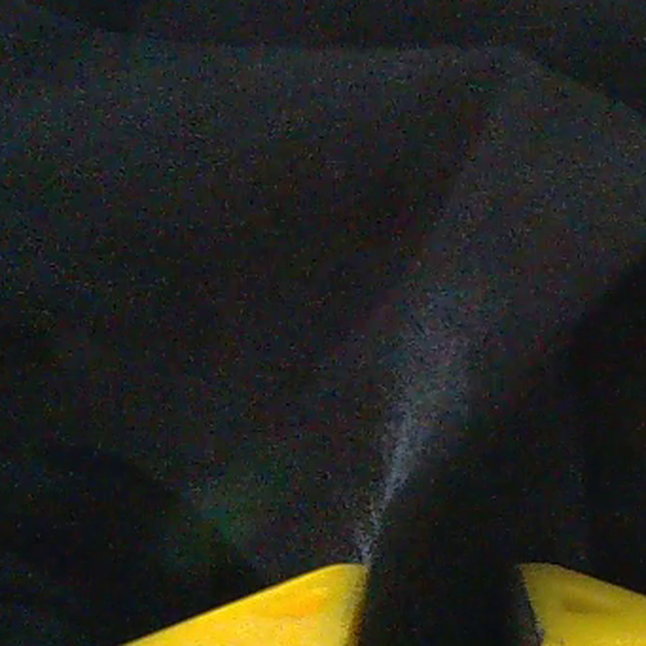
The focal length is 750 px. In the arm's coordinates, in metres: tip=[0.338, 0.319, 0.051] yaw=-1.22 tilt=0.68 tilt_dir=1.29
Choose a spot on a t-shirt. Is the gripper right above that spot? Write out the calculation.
T-shirt: at (590, 245)
Going straight down, the gripper lands at: (440, 603)
Offset right in the picture: about 0.016 m
Offset up in the picture: about 0.044 m
Picture right, in the arm's axes = (cos(yaw), sin(yaw)) = (cos(-1.22), sin(-1.22)) = (0.344, -0.939)
Picture up, in the arm's axes = (-sin(yaw), cos(yaw)) = (0.939, 0.344)
Move = offset right * picture right + offset up * picture up = 0.016 * (0.344, -0.939) + 0.044 * (0.939, 0.344) = (0.047, 0.000) m
Target = tip + move = (0.338, 0.319) + (0.047, 0.000) = (0.385, 0.319) m
Length of the move = sqrt(0.047^2 + 0.000^2) = 0.047 m
Lined up (within 0.02 m)? 0.047 >= 0.02, so no
